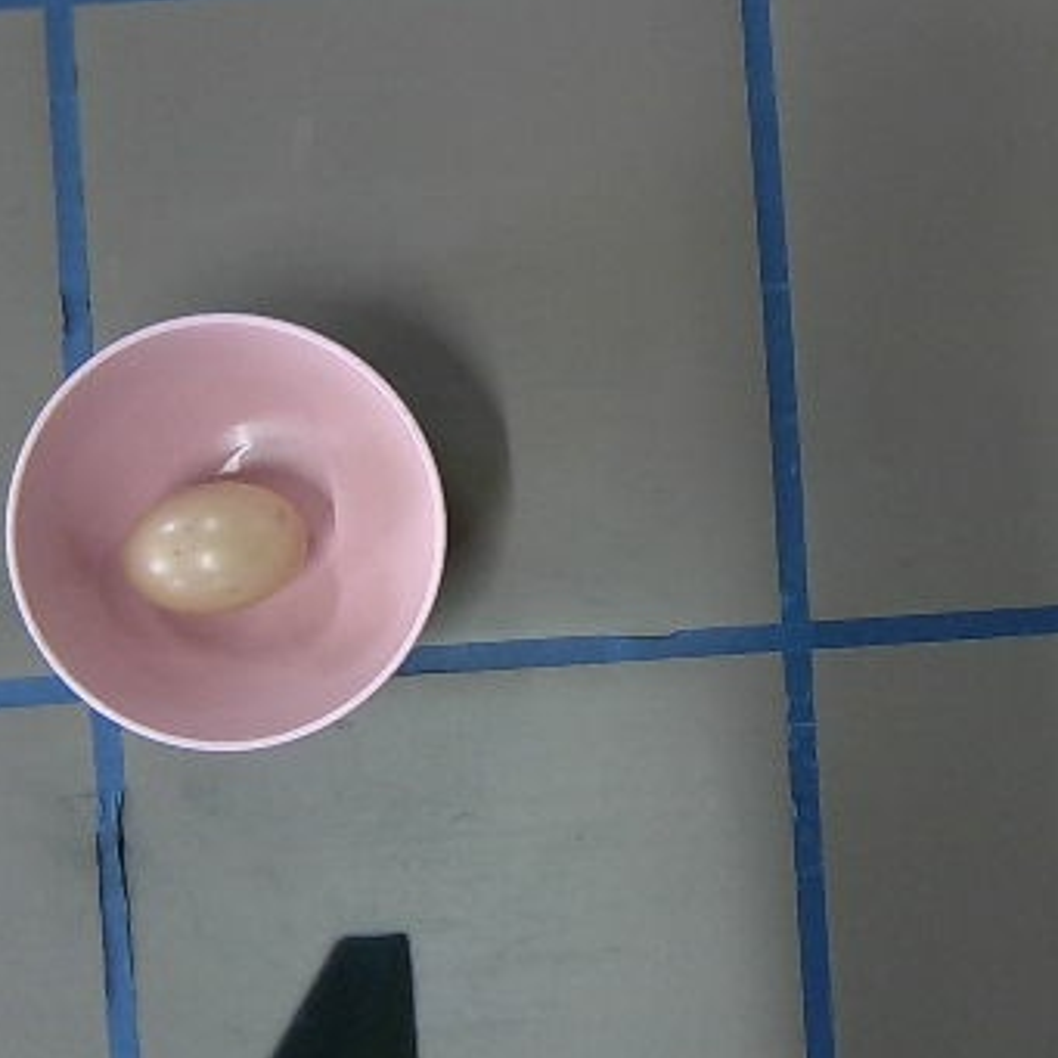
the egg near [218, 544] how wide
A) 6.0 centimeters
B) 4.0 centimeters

A) 6.0 centimeters

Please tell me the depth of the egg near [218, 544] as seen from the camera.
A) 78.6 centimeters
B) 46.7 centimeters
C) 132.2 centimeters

B) 46.7 centimeters

